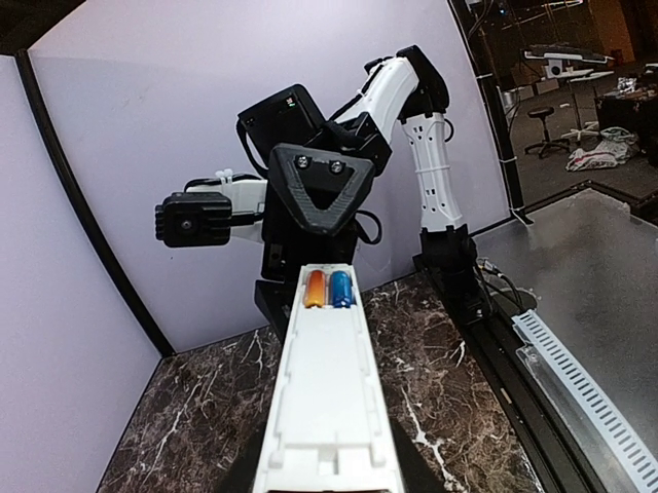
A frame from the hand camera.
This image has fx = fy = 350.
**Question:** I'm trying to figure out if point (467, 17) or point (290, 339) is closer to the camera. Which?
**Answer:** point (290, 339)

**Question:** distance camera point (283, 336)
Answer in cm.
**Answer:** around 20.4 centimeters

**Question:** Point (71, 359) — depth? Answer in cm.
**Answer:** around 59.3 centimeters

